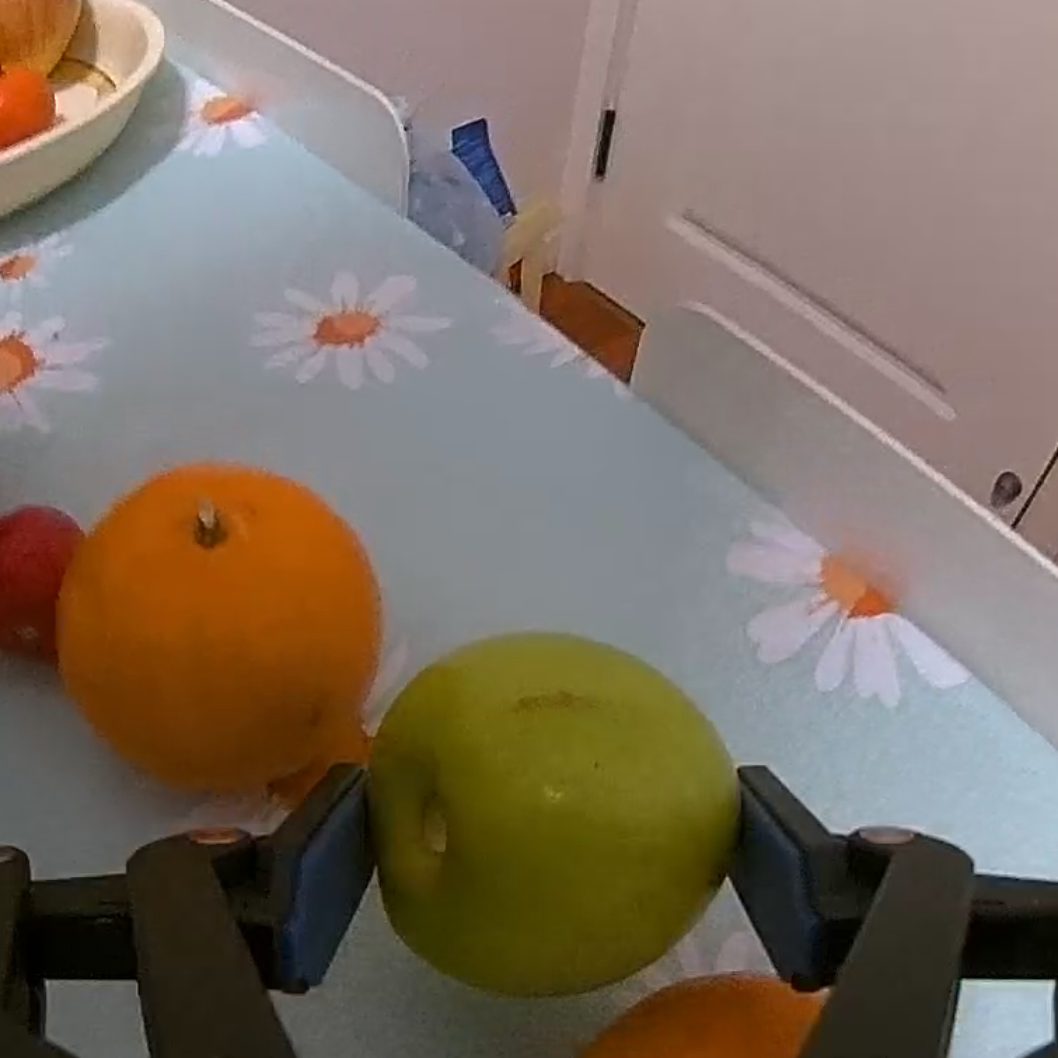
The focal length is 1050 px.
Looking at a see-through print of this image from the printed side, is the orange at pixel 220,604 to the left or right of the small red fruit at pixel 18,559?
right
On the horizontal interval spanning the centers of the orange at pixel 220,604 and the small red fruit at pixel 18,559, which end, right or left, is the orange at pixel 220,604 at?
right
